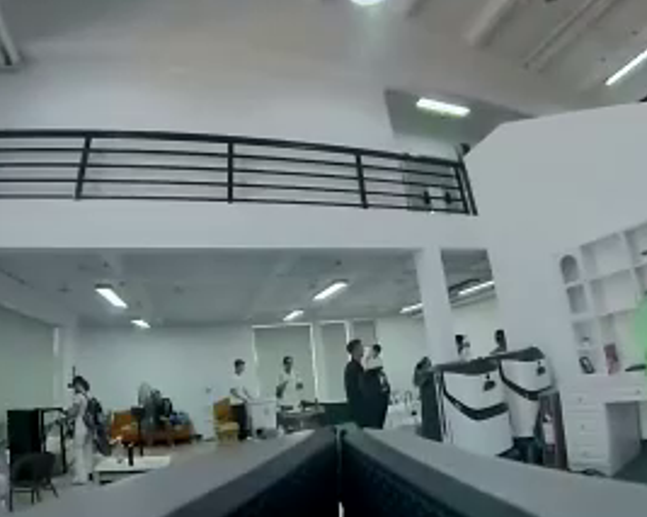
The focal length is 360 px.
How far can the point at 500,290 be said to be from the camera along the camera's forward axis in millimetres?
3943

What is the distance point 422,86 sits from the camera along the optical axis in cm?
495.3

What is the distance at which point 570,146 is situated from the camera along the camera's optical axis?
9.933 feet

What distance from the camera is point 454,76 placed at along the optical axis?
17.218 ft

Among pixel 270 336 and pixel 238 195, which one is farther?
pixel 270 336

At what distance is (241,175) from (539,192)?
3114 millimetres

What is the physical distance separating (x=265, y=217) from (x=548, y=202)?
9.284 ft

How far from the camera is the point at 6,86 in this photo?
313.7 centimetres

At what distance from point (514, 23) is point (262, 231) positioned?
549.9cm

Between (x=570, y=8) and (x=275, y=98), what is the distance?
16.992ft

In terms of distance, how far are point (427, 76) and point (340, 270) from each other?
3216 mm

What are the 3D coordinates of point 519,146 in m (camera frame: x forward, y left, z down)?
(3.644, -2.168, -1.233)

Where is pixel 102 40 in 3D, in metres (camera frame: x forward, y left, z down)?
(3.558, 2.619, -2.575)

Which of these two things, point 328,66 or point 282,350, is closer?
point 328,66

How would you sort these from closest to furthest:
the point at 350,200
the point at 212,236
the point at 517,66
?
1. the point at 212,236
2. the point at 350,200
3. the point at 517,66

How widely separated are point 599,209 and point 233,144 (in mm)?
3626

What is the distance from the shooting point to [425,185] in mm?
4324

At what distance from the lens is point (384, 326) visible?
7.48 metres

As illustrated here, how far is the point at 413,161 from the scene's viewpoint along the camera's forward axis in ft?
14.63

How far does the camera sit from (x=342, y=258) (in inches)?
173.46

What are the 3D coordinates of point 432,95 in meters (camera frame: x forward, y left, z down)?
(5.222, -1.681, -2.514)

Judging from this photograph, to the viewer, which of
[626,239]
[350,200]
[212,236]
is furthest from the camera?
[350,200]
